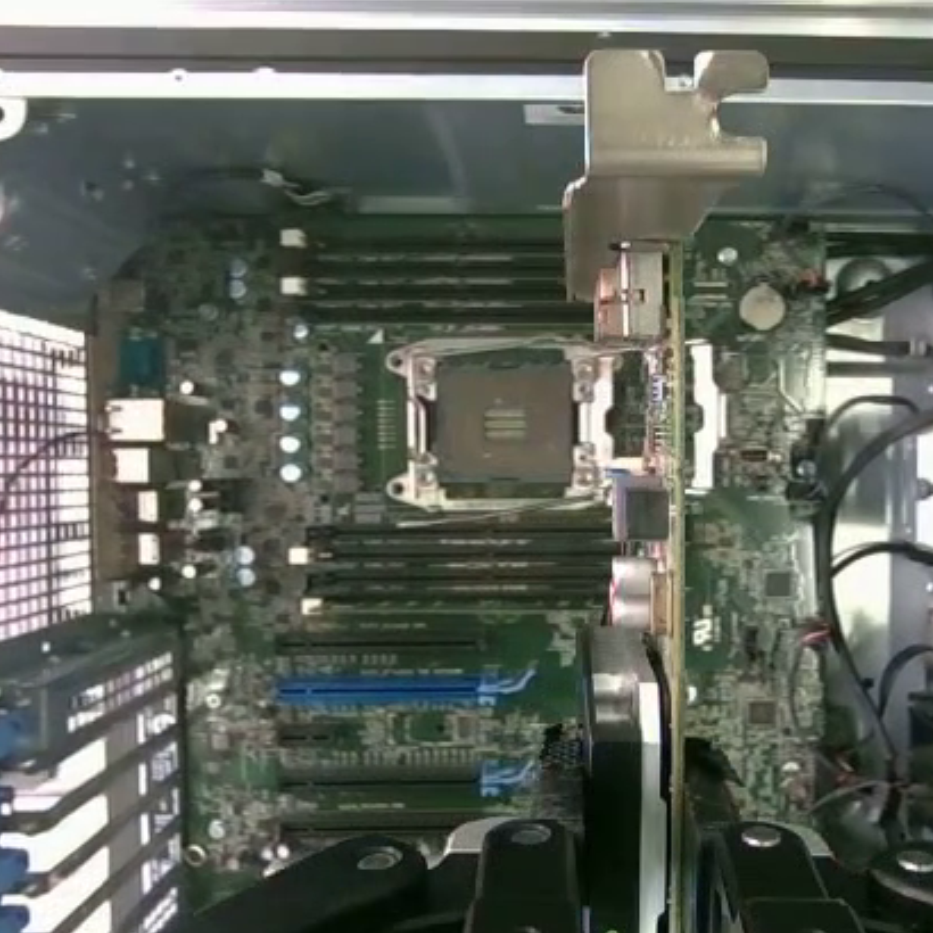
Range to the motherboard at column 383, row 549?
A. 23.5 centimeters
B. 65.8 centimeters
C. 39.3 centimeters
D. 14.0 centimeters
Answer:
C. 39.3 centimeters
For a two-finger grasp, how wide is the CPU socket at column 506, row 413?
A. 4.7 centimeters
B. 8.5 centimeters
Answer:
B. 8.5 centimeters
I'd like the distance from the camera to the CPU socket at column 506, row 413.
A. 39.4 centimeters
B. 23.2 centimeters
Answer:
A. 39.4 centimeters
